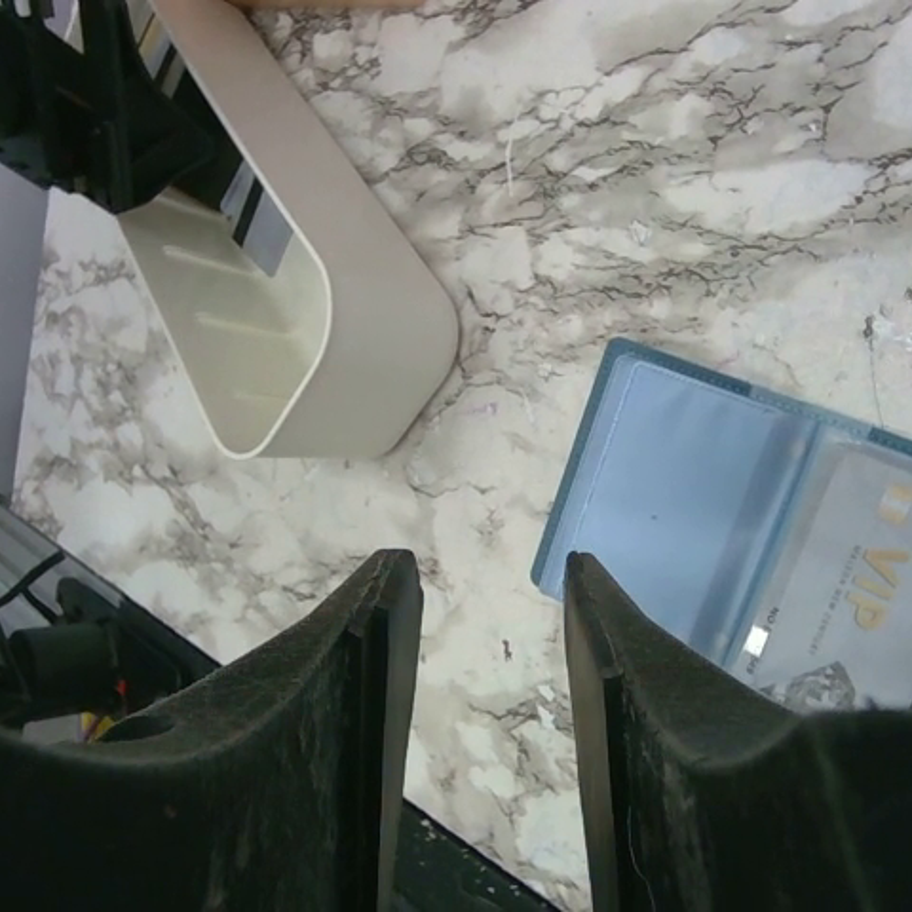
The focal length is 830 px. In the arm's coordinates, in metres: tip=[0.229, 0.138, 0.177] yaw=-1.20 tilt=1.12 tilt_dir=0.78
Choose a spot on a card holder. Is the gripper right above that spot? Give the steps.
Card holder: pixel (705, 460)
Where the gripper would land: (814, 553)
Gap right in the picture ≈ -0.033 m
Gap up in the picture ≈ 0.032 m
Picture right, in the arm's axes = (cos(yaw), sin(yaw)) = (cos(-1.20), sin(-1.20)) = (0.362, -0.932)
Picture up, in the arm's axes = (-sin(yaw), cos(yaw)) = (0.932, 0.362)
Move = gap right * picture right + gap up * picture up = -0.033 * (0.362, -0.932) + 0.032 * (0.932, 0.362) = (0.018, 0.042) m
Goal = tip + move = (0.229, 0.138) + (0.018, 0.042) = (0.247, 0.180) m
Distance to move = sqrt(0.018^2 + 0.042^2) = 0.046 m
Lined up (within 0.02 m)? 0.046 >= 0.02, so no
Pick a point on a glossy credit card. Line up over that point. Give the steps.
Glossy credit card: pixel (846, 641)
Where the gripper would land: (814, 553)
Gap right in the picture ≈ 0.010 m
Gap up in the picture ≈ -0.027 m
Picture right, in the arm's axes = (cos(yaw), sin(yaw)) = (cos(-1.20), sin(-1.20)) = (0.362, -0.932)
Picture up, in the arm's axes = (-sin(yaw), cos(yaw)) = (0.932, 0.362)
Move = gap right * picture right + gap up * picture up = 0.010 * (0.362, -0.932) + (-0.027) * (0.932, 0.362) = (-0.022, -0.019) m
Goal = tip + move = (0.229, 0.138) + (-0.022, -0.019) = (0.207, 0.119) m
Distance to move = sqrt((-0.022)^2 + (-0.019)^2) = 0.029 m
Lined up to begin with (within 0.02 m)? 0.029 >= 0.02, so no
